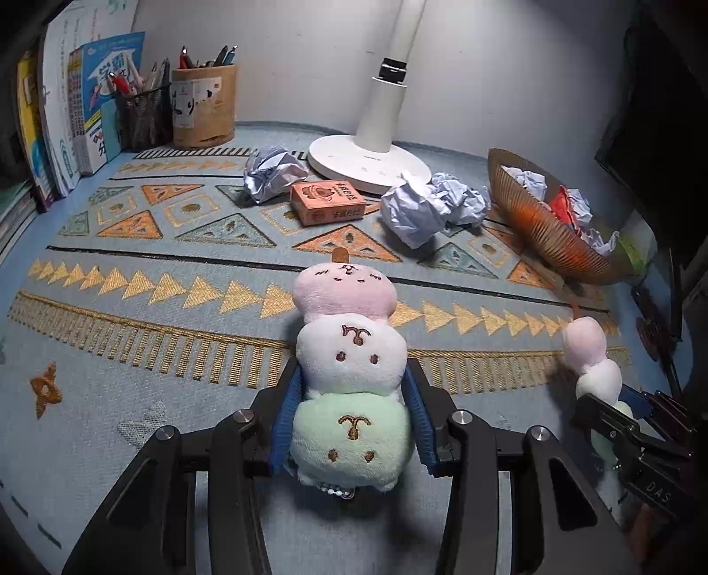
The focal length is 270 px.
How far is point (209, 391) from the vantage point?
0.123m

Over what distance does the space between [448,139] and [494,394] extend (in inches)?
15.78

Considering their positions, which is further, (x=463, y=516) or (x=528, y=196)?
(x=528, y=196)

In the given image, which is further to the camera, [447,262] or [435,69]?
[435,69]

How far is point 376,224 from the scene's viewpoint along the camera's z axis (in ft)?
0.797

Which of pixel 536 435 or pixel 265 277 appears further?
pixel 265 277

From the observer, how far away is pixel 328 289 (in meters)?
0.119

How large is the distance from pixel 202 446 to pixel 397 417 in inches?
2.59

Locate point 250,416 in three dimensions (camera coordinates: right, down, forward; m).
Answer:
(-0.030, 0.037, 0.073)

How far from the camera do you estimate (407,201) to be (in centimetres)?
20.1

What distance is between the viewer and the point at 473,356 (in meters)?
0.170

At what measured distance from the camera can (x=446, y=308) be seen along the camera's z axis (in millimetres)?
193

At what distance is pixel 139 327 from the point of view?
132mm

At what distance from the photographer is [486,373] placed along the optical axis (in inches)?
6.43

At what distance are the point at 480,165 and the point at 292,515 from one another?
0.520 m

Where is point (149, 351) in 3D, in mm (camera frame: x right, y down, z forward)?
(-118, 33, 125)

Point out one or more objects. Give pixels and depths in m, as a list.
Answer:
- orange box [328, 201]: 0.216 m

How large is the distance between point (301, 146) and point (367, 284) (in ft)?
0.999
